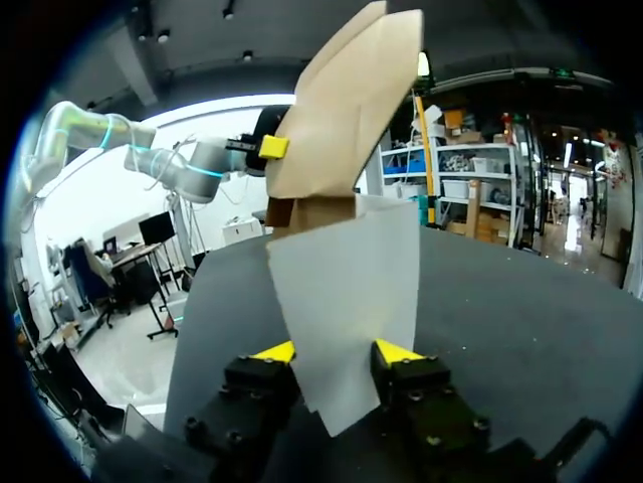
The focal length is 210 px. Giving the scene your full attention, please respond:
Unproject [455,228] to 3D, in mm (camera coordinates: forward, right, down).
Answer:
(2574, 1657, -410)

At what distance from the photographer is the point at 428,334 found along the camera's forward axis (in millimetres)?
197

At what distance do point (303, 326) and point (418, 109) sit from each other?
4.627 feet

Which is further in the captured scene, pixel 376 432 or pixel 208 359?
pixel 208 359

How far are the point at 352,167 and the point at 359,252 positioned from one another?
0.039m

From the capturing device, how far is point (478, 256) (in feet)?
1.248

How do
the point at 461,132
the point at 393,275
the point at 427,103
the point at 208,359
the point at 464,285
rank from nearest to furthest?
1. the point at 393,275
2. the point at 208,359
3. the point at 464,285
4. the point at 461,132
5. the point at 427,103

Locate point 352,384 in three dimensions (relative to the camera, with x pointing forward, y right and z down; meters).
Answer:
(0.104, 0.009, 0.071)

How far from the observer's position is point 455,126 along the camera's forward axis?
1.985 meters

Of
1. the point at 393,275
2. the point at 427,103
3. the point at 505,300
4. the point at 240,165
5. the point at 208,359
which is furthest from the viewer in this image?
the point at 427,103

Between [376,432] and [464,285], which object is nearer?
[376,432]

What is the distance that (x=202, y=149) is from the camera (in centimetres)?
35.7

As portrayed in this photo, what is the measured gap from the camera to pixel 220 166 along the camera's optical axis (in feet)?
1.310

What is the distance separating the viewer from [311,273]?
0.253 ft

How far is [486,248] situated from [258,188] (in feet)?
10.036

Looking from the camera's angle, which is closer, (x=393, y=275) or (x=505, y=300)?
(x=393, y=275)

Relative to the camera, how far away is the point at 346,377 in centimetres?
10.0

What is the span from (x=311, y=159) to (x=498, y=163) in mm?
2926

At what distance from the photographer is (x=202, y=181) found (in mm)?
387

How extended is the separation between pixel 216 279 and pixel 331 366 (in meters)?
0.405

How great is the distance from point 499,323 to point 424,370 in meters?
0.195

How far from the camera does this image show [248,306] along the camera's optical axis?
29.2 cm

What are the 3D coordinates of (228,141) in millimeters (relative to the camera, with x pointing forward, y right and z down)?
(232, -150, -163)
